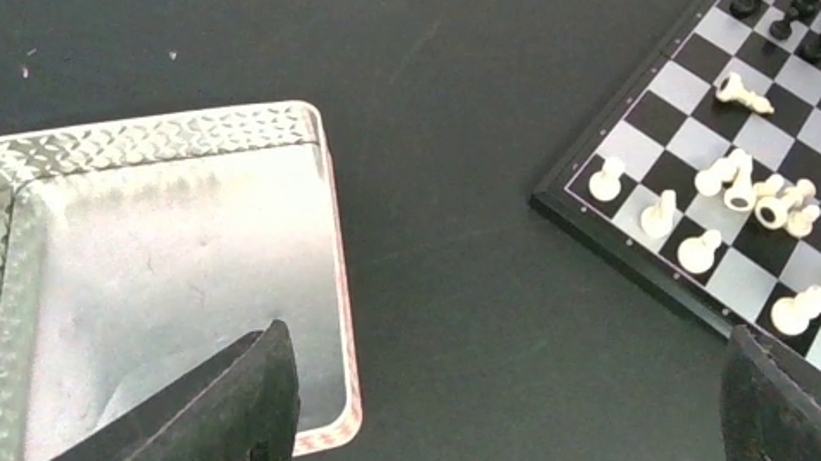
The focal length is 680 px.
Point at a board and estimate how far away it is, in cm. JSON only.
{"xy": [664, 123], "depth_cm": 42.7}
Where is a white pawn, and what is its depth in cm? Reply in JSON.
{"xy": [606, 182], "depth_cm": 38.9}
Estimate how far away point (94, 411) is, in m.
0.321
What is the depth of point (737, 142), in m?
0.426
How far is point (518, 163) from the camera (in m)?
0.418
